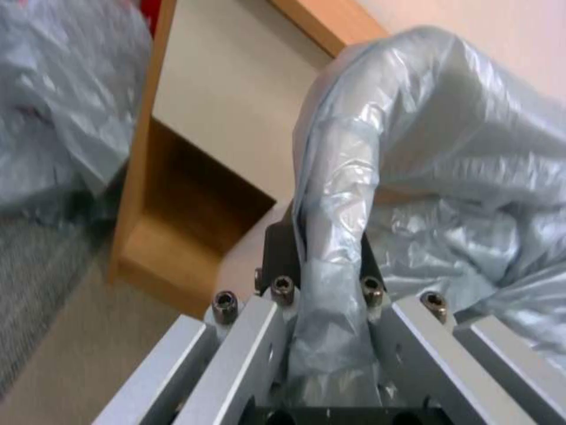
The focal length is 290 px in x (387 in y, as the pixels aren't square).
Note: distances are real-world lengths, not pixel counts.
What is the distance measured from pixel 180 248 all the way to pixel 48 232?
205 millimetres

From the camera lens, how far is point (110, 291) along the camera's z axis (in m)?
0.464

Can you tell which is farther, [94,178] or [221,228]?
[221,228]

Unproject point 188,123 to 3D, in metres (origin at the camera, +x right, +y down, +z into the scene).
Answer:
(-0.106, -0.074, 0.324)

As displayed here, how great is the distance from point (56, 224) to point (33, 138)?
4.35 inches

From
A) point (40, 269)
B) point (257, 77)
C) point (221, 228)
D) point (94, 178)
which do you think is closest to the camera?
point (257, 77)

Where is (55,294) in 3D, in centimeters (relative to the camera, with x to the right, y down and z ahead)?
(-33.8, 9.2, 42.4)

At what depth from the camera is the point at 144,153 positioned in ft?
1.168

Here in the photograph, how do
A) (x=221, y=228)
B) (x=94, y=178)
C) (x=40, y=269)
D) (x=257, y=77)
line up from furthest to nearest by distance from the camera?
(x=221, y=228)
(x=40, y=269)
(x=94, y=178)
(x=257, y=77)

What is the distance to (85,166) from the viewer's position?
34.6 cm

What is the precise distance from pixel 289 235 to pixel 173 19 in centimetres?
23.5

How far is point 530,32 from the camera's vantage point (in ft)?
1.869

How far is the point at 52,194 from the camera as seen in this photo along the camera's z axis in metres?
0.425

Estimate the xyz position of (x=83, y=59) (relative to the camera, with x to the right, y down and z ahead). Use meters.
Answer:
(-0.259, -0.147, 0.370)

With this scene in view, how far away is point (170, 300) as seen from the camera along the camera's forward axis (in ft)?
1.609

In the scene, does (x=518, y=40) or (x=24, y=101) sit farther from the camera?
(x=518, y=40)

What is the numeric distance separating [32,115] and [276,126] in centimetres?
37.0

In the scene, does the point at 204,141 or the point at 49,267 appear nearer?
the point at 204,141

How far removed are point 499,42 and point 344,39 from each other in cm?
51.6

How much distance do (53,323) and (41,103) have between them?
230mm

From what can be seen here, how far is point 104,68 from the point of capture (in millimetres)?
417

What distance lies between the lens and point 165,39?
0.927 feet

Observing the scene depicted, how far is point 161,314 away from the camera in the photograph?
1.607 ft
